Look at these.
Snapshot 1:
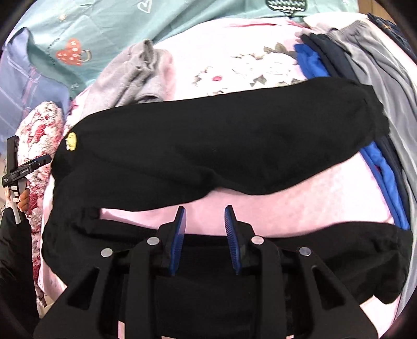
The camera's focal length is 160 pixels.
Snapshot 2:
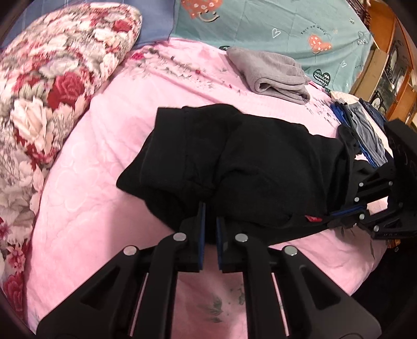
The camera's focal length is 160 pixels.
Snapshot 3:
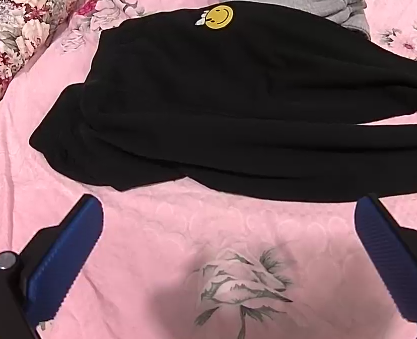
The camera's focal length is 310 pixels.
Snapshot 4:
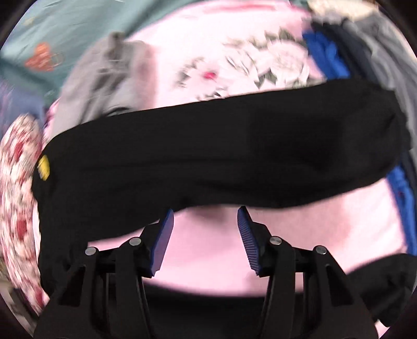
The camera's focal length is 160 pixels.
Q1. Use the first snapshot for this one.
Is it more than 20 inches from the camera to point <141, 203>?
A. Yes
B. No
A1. B

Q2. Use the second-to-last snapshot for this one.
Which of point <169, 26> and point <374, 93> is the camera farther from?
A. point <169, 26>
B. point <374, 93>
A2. A

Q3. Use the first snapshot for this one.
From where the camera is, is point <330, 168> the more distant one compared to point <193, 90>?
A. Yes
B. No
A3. B

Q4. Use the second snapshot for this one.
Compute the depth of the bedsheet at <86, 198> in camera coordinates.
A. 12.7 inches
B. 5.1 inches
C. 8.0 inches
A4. B

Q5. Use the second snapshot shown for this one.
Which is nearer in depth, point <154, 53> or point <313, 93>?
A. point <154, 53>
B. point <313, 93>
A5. A

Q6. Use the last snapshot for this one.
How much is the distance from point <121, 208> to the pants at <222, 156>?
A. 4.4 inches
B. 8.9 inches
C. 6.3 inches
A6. A

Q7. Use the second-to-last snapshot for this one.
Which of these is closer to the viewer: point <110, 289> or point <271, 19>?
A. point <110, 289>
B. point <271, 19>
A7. A

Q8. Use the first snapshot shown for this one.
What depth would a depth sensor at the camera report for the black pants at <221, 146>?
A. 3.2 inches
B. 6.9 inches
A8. B

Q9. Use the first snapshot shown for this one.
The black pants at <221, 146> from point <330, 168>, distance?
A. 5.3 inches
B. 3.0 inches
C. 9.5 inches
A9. A

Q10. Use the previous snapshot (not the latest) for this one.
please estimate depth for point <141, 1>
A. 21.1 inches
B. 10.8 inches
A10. A

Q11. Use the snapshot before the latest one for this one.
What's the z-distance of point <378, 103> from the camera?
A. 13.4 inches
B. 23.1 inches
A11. A

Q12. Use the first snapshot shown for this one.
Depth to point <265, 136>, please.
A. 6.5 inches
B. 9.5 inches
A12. A

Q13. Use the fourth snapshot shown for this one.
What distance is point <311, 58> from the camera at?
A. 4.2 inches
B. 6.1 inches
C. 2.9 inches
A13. B

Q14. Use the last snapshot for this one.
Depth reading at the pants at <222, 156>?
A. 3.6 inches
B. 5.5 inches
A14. B

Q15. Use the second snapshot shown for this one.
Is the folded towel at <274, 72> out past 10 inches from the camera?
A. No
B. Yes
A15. B

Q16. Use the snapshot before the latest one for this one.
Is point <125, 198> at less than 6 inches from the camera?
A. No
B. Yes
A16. A

